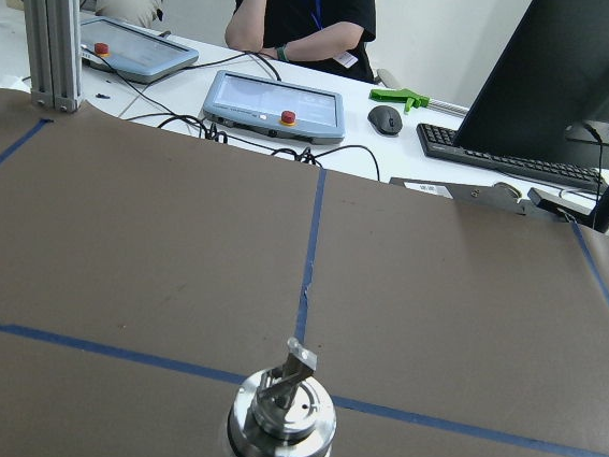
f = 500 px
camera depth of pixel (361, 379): 469 mm
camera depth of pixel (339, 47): 1579 mm
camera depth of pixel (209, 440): 390 mm
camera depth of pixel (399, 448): 423 mm
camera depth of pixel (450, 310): 573 mm
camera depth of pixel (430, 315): 559 mm
